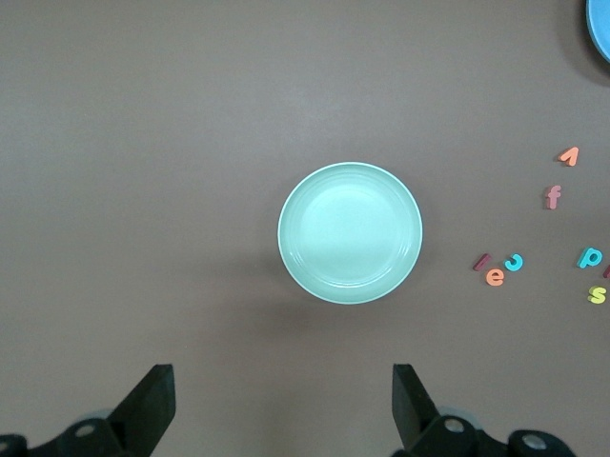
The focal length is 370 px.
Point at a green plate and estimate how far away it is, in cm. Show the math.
Pixel: (350, 232)
Edge pixels: (278, 233), (421, 233)
Apparent size = 421 - 278 = 143 px
True size: about 19.5 cm
Distance from the camera = focal length * true size / apparent size = 370 * 19.5 / 143 = 50.5 cm
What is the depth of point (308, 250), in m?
0.526
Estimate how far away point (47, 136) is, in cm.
51.6
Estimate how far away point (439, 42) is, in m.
0.487
